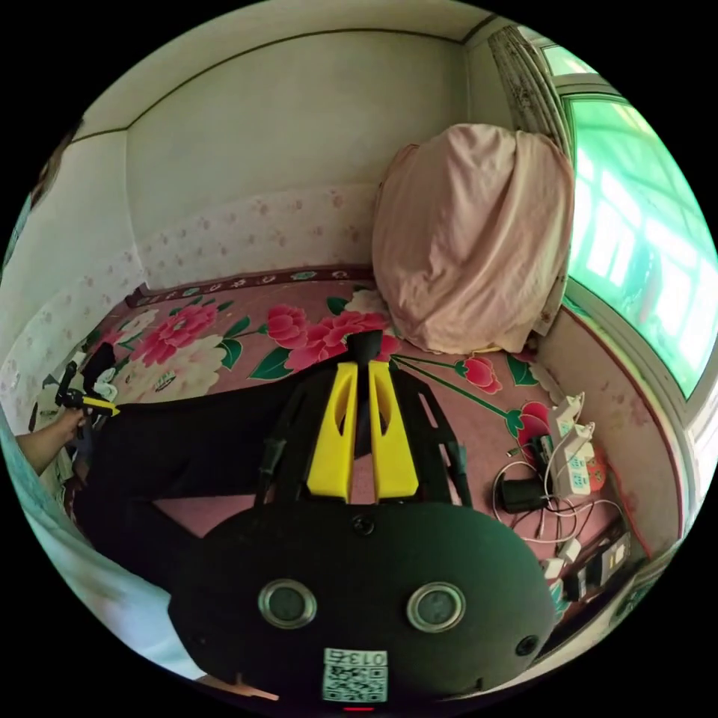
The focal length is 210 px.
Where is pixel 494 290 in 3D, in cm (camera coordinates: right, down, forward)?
(53.3, -30.0, 70.4)

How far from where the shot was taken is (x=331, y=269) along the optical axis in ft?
5.333

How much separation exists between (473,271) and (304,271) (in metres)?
1.366

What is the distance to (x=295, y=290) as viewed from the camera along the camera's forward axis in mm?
1368

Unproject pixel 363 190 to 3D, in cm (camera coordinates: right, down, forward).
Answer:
(1.5, -136.5, 129.9)

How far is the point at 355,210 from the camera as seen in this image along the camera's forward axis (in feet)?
4.627

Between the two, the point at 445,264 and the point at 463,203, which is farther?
the point at 445,264

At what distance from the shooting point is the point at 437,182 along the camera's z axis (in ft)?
2.024

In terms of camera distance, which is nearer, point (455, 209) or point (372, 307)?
point (455, 209)

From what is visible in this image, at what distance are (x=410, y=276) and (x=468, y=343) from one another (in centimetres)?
39.4

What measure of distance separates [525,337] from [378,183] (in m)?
1.497

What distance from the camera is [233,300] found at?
1.326 meters

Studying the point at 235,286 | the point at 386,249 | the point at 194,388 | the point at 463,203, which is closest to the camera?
the point at 463,203

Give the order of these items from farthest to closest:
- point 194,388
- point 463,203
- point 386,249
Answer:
point 386,249 → point 194,388 → point 463,203

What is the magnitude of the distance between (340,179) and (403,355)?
1.483 m

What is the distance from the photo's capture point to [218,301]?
133.8 cm

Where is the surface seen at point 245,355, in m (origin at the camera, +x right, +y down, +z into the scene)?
(-0.531, -0.047, 0.879)

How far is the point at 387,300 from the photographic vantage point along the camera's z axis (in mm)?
1068

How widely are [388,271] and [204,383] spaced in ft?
3.390

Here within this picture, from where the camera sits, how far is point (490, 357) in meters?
0.844

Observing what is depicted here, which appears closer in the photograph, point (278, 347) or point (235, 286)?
point (278, 347)

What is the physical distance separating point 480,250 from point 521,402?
60.7cm

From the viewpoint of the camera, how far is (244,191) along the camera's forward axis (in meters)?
1.238
